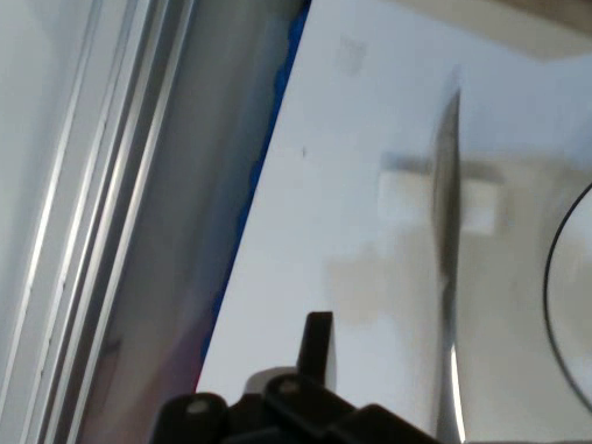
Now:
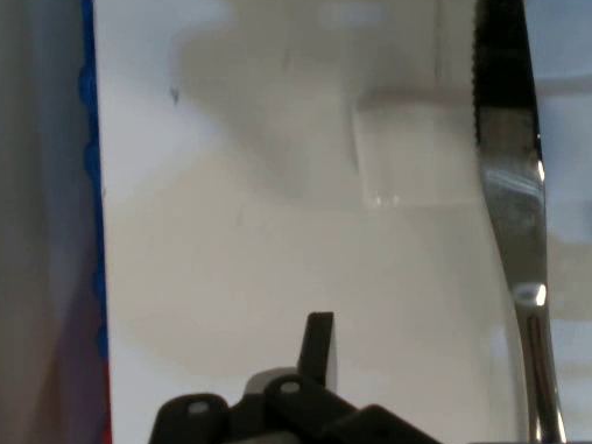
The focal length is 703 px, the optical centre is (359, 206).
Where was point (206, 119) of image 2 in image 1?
[314, 165]
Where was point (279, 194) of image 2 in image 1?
[338, 210]
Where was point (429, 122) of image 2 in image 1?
[416, 186]
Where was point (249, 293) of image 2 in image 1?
[309, 262]
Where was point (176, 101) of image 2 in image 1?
[304, 156]
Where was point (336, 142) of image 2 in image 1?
[371, 188]
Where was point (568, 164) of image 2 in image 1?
[472, 214]
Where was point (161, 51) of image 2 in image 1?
[303, 130]
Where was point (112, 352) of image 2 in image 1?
[229, 284]
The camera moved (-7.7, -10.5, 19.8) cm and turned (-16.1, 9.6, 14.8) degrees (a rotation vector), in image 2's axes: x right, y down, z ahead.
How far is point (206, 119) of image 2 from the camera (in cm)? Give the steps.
Same point in image 1: (314, 165)
Lens distortion: small
With the camera's turn undone = (314, 165) rotated by (16.1, -9.6, -14.8) degrees = (151, -14)
Disparity in y = -14 − 119 = -133 px
Pixels from centre = -14 − 206 = -220 px
Depth = (focal length × move down − pixels from centre × move ahead) ÷ disparity = (703 × (-10.5) − (-220) × 19.8) ÷ (-133) = (-7381.5 − (-4356)) ÷ (-133) = -3025.5 ÷ (-133) = 22.7 cm
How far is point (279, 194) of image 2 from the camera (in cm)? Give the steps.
Same point in image 1: (338, 210)
Lens distortion: small
With the camera's turn undone = (338, 210) rotated by (16.1, -9.6, -14.8) degrees = (191, 29)
Disparity in y = 29 − 194 = -165 px
Pixels from centre = 29 − 206 = -177 px
Depth = (focal length × move down − pixels from centre × move ahead) ÷ disparity = (703 × (-10.5) − (-177) × 19.8) ÷ (-165) = (-7381.5 − (-3504.6)) ÷ (-165) = -3876.9 ÷ (-165) = 23.5 cm
